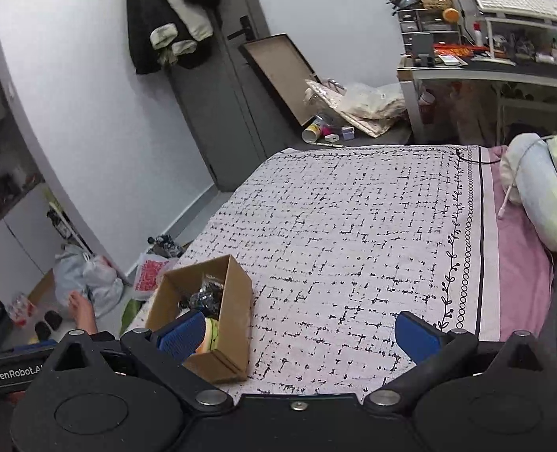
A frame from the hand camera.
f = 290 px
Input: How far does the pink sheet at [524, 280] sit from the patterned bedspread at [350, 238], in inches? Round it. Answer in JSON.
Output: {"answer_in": 13}
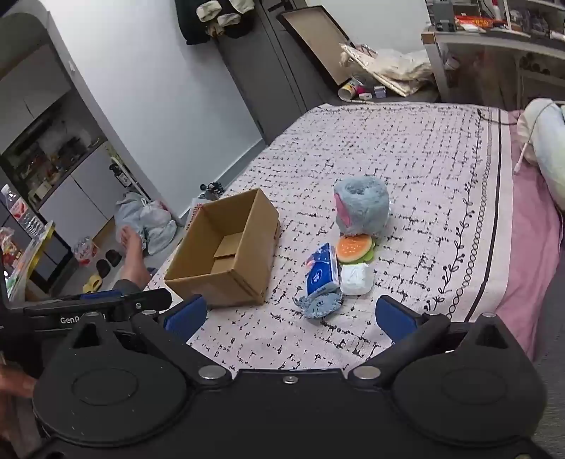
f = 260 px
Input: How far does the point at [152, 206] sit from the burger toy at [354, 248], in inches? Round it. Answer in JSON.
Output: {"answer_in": 57}
